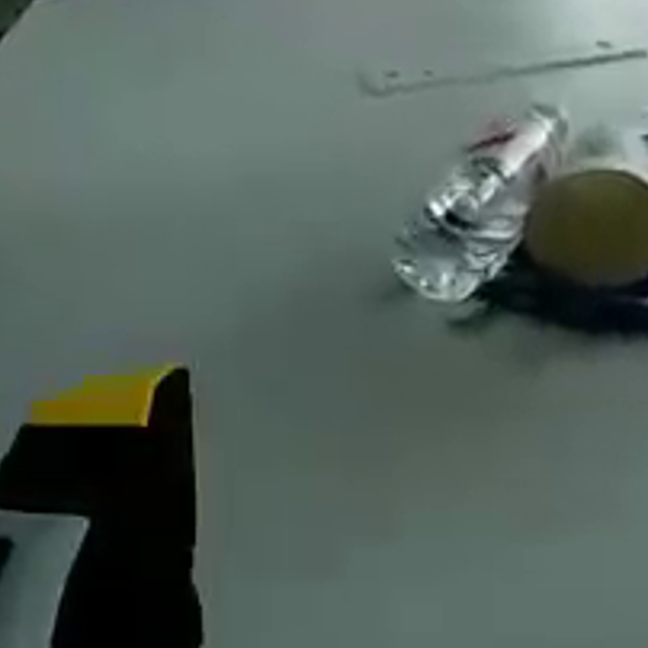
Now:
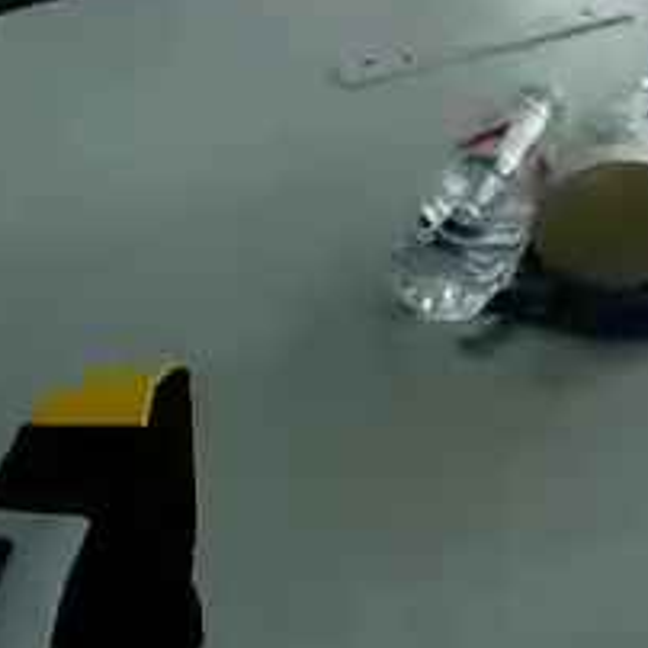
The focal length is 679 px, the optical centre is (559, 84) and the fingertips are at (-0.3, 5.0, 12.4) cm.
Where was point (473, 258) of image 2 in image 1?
[470, 248]
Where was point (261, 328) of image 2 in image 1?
[264, 310]
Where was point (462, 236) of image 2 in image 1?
[462, 229]
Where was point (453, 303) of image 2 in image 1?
[448, 285]
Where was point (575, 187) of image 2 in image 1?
[564, 190]
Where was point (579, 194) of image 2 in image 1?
[567, 197]
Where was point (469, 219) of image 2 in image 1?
[470, 214]
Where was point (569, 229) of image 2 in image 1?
[557, 229]
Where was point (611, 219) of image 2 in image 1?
[594, 223]
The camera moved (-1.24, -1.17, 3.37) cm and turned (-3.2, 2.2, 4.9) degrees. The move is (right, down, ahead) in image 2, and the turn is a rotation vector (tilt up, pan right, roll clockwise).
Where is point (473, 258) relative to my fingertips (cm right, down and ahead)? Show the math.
In image 1: (470, 248)
Lens distortion: small
Without the rotation = (470, 248) rotated by (3.2, -2.2, -4.9) degrees = (457, 217)
Shift in y = 217 - 258 = -41 px
Pixels from centre = 217 - 84 = 133 px
Depth = (focal length * move down - pixels from centre * move ahead) / shift = (679 * (-1.17) - 133 * 3.37) / (-41) = (-794.43 - 448.21) / (-41) = -1242.64 / (-41) = 30.3 cm
Right of the camera ≈ -3.9 cm
Down from the camera ≈ 7.9 cm
Offset = (right, down, depth) - fingertips = (-3.9, 7.9, 30.3) - (-0.3, 5.0, 12.4) = (-3.6, 2.9, 17.9) cm
Would the fingertips close on that exact spot? no
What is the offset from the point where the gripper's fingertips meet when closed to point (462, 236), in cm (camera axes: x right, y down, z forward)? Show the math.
In image 1: (462, 229)
Lens distortion: small
Without the rotation = (462, 229) rotated by (3.2, -2.2, -4.9) degrees = (448, 199)
Shift in y = 199 - 236 = -37 px
Pixels from centre = 199 - 84 = 115 px
Depth = (focal length * move down - pixels from centre * move ahead) / shift = (679 * (-1.17) - 115 * 3.37) / (-37) = (-794.43 - 387.55) / (-37) = -1181.98 / (-37) = 31.9 cm
Right of the camera ≈ -4.7 cm
Down from the camera ≈ 7.3 cm
Offset = (right, down, depth) - fingertips = (-4.7, 7.3, 31.9) - (-0.3, 5.0, 12.4) = (-4.4, 2.3, 19.5) cm
Would the fingertips close on that exact spot? no
